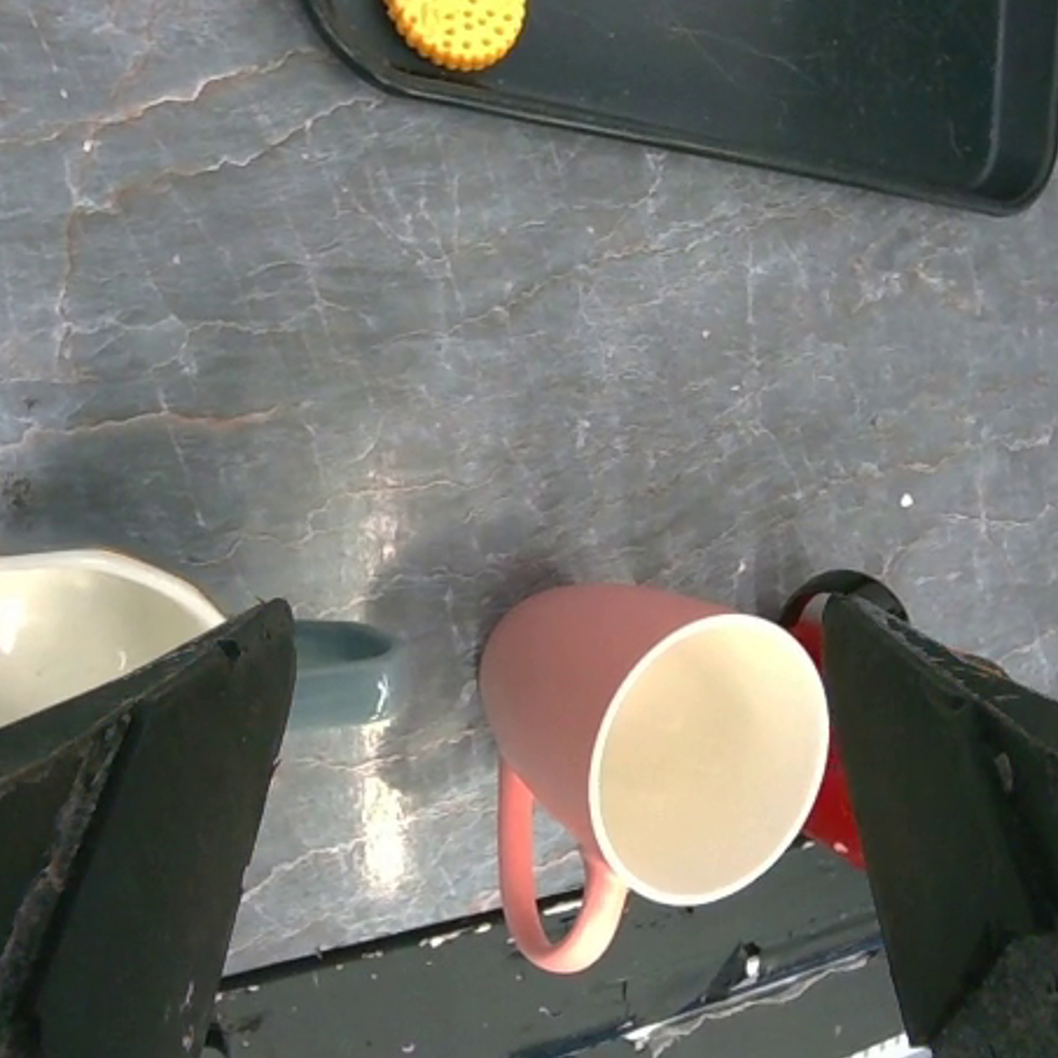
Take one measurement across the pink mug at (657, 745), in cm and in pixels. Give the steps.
Physical span ≈ 9.1 cm
Opposite edges: (642, 586), (674, 905)
Span in the image = sqrt((674 - 642)^2 + (905 - 586)^2) = 321 px
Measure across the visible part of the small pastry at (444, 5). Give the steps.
Physical span ≈ 4.6 cm
Opposite edges: (386, 5), (524, 5)
Span in the image = 524 - 386 = 138 px
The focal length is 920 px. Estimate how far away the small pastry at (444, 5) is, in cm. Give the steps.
Depth = focal length * physical span / span in the image = 920 * 4.6 / 138 = 30.7 cm
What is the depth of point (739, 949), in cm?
39.9
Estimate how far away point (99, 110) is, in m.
0.257
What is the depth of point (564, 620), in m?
0.290
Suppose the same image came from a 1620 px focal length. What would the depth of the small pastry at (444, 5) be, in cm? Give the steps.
Depth = focal length * physical span / span in the image = 1620 * 4.6 / 138 = 54.0 cm
